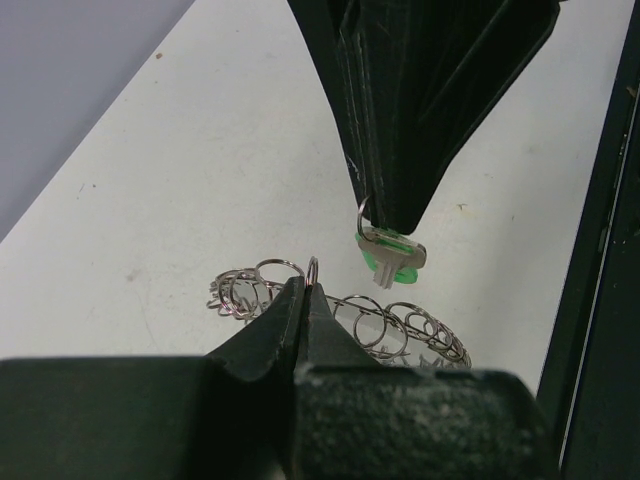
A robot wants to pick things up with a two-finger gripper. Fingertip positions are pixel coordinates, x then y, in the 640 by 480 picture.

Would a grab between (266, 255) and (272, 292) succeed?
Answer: No

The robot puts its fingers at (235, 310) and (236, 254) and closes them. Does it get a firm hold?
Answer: Yes

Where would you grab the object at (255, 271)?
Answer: [[236, 263], [237, 300]]

